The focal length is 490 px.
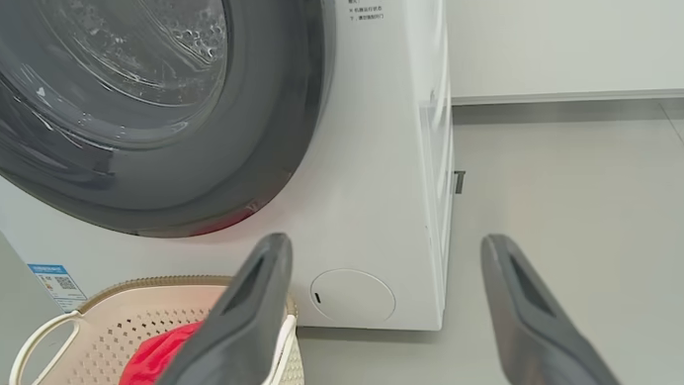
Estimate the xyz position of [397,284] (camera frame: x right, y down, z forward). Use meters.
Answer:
(0.066, 0.109, 0.581)

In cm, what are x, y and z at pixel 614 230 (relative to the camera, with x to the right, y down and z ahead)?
(44.0, 5.8, 76.8)

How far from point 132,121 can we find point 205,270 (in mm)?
198

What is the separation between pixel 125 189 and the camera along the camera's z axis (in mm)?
529

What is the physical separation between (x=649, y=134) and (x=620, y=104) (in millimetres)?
150

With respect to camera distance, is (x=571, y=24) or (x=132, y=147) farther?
(x=571, y=24)

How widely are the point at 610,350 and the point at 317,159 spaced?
0.44 metres

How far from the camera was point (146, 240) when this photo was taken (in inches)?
24.27

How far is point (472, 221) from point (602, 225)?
0.693 feet

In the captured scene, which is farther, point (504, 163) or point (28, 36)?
point (504, 163)

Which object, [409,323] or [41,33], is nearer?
[41,33]

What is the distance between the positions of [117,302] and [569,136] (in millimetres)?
920

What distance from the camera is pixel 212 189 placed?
0.49 m

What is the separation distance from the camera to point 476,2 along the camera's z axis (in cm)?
96.3

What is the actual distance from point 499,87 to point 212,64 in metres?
0.73

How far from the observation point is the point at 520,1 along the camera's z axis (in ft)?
3.10

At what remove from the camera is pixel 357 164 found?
0.49 m

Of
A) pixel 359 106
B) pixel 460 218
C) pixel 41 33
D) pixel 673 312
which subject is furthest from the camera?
pixel 460 218

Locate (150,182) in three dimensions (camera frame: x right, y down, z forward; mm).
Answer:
(-199, -11, 518)

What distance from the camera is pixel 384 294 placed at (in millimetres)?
592

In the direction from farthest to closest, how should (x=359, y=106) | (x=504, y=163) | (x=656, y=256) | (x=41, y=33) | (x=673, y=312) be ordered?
(x=504, y=163) > (x=656, y=256) > (x=673, y=312) > (x=41, y=33) > (x=359, y=106)

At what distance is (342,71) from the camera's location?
44.4cm

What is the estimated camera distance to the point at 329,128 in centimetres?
47.8
